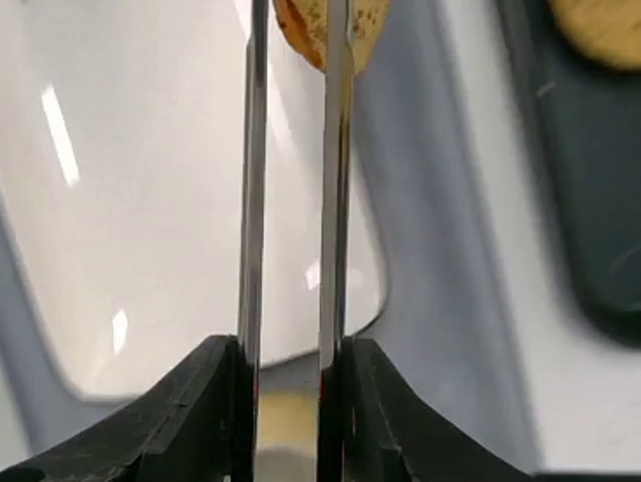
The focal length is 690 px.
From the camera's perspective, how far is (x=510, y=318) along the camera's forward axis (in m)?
0.33

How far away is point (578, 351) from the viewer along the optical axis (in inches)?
13.16

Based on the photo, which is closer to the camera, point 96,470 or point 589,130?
point 96,470

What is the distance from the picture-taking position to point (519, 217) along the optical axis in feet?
1.08

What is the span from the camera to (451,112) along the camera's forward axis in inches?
12.24

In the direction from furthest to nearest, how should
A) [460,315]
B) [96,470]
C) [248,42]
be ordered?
[460,315], [248,42], [96,470]

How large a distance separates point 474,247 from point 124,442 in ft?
0.82

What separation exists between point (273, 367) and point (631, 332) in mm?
167

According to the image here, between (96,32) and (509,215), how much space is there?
0.21 meters

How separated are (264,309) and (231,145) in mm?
74

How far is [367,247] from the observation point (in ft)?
0.98

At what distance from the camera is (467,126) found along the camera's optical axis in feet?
1.04

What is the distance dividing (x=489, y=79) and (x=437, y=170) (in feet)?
0.17

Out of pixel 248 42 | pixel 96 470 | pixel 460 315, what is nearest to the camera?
pixel 96 470

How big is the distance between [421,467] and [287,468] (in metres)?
0.16

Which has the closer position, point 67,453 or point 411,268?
point 67,453

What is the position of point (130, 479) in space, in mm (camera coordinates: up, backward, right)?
(-26, -73, -21)

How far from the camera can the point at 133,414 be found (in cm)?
9.8

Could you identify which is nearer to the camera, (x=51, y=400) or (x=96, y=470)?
(x=96, y=470)

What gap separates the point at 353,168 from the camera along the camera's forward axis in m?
0.30

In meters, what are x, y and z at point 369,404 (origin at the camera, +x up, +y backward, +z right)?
(-0.025, -0.104, 0.007)

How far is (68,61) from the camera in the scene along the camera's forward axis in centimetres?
30.6

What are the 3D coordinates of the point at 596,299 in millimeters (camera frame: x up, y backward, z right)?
(-28, -329, 133)
